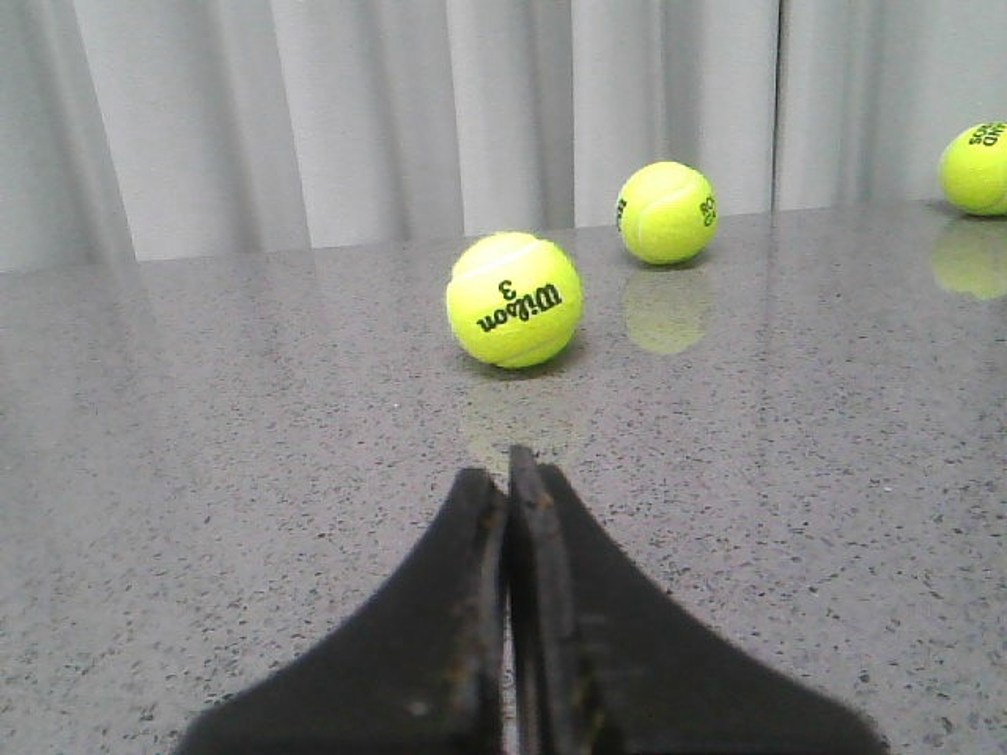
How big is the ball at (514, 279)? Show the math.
True size ~ 6.9 cm
Edge pixels: (514, 232), (514, 368)
Apparent size = 368 - 232 = 136 px
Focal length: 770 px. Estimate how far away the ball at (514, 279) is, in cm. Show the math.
Distance = focal length * true size / apparent size = 770 * 6.9 / 136 = 39.1 cm
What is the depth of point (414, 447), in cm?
33.7
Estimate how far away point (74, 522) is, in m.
0.309
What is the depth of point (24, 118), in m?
0.666
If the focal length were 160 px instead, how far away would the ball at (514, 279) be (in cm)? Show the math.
Distance = focal length * true size / apparent size = 160 * 6.9 / 136 = 8.1 cm
